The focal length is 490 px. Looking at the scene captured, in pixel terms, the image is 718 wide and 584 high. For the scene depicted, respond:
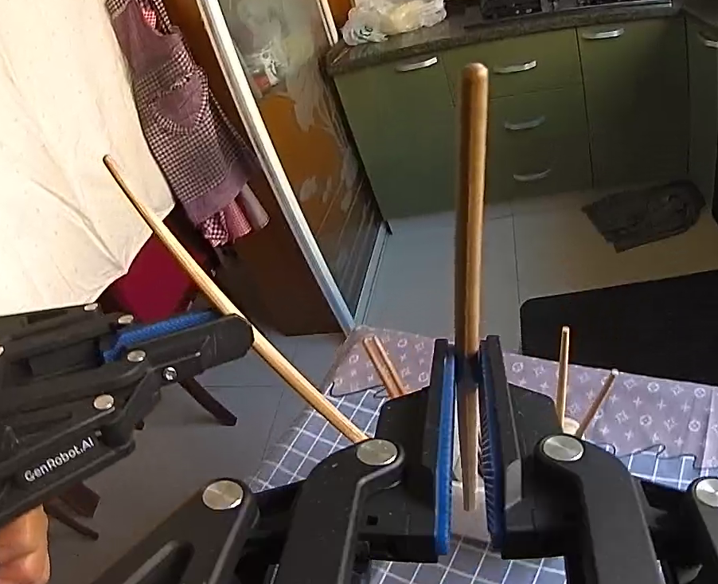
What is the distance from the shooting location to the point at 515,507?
0.234 ft

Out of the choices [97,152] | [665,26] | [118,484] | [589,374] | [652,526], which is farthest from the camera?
[118,484]

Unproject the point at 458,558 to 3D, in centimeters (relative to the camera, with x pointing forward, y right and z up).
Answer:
(39.5, 7.8, -24.6)

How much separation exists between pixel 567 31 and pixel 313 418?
1.423 m

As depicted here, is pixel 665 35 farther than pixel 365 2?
No

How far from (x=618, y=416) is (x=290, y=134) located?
4.025 ft

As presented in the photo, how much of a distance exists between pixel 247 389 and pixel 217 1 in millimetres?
1240

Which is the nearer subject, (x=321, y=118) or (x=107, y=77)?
(x=107, y=77)

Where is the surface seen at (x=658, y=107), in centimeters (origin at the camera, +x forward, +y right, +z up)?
(140.9, 104.4, 64.4)

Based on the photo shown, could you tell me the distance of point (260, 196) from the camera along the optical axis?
54.39 inches

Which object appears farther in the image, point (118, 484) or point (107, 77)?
point (118, 484)

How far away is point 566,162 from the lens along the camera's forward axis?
5.468ft

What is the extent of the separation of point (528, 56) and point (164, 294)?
1.384 metres

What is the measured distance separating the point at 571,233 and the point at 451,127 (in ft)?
1.966

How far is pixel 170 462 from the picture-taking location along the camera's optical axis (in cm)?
156.8

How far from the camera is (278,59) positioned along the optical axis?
1343mm

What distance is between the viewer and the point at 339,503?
0.072 m

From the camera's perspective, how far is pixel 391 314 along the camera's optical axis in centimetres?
173.9

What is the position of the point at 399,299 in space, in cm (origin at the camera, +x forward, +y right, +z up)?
(177.8, 14.8, -2.9)

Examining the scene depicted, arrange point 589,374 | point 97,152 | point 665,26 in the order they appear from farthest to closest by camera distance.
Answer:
1. point 665,26
2. point 97,152
3. point 589,374

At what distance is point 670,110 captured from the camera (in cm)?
139.7

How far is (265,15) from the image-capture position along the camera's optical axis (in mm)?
1283

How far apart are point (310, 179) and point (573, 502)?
148.7 cm
